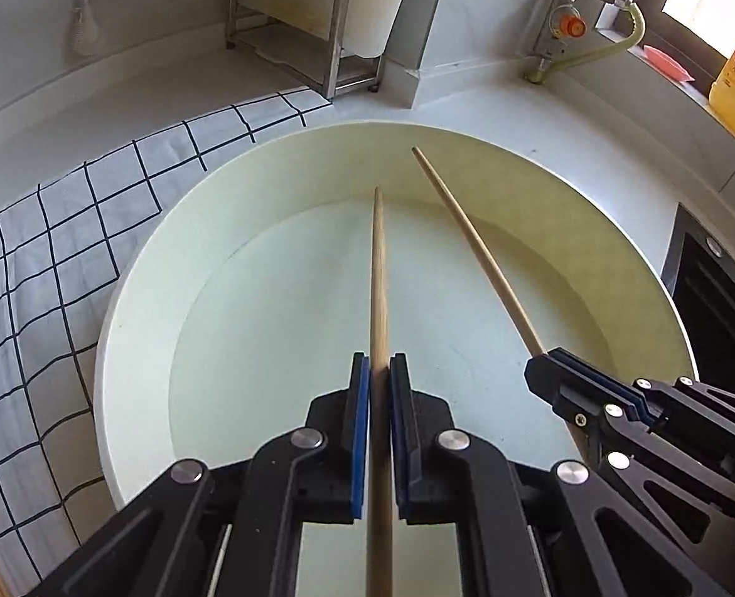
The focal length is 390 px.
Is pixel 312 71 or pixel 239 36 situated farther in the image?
pixel 239 36

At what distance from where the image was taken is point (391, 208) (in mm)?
254

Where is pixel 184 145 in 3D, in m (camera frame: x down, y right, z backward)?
(-0.123, -0.151, -0.272)

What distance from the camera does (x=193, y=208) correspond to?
0.166 metres

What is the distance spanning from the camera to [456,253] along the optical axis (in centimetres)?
24.4

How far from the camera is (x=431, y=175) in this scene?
8.75 inches

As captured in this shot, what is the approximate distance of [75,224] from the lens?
0.755ft

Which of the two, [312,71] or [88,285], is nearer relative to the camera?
[88,285]

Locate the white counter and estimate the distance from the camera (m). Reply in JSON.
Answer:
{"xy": [599, 111], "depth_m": 0.483}

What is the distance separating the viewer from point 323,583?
0.437ft

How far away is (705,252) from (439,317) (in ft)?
1.523

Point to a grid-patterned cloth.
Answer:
[34, 287]

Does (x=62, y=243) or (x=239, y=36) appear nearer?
(x=62, y=243)

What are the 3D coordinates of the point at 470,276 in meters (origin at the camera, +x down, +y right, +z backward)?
(-0.014, 0.065, -0.237)

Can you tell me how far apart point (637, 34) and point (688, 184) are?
250 millimetres

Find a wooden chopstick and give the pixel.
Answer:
(380,274)

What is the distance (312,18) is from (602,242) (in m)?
0.334

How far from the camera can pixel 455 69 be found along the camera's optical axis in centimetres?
39.4

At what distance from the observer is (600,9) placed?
38.3 cm

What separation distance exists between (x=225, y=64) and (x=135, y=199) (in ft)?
0.839

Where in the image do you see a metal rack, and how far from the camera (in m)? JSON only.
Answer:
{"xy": [292, 11], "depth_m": 0.319}
